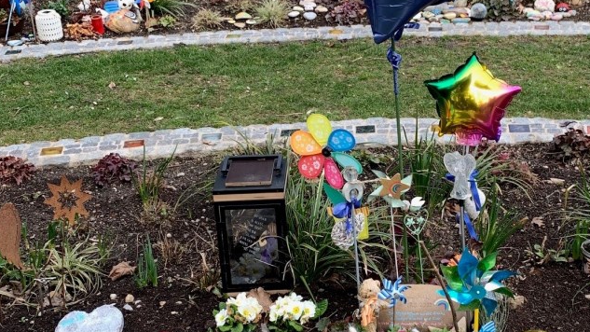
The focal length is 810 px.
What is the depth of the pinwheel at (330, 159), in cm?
302.1
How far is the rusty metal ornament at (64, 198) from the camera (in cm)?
401.4
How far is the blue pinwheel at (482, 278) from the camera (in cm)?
297.7
